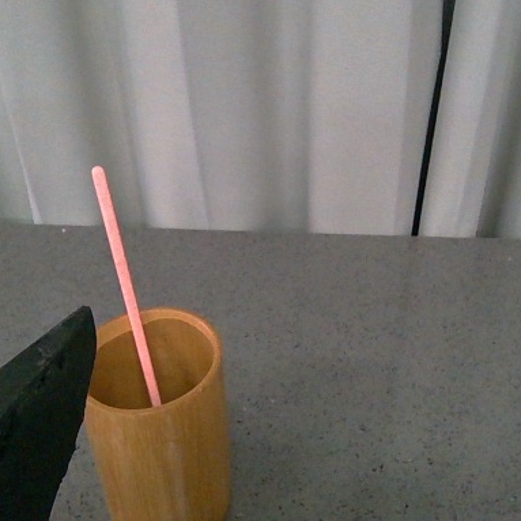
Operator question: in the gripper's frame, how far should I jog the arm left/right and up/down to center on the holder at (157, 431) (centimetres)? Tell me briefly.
It's 6.0 centimetres to the left and 16.1 centimetres down.
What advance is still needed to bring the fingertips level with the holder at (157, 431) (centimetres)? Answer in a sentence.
Along the gripper's pointing direction, the holder at (157, 431) lies ahead of the fingertips by 9.7 centimetres.
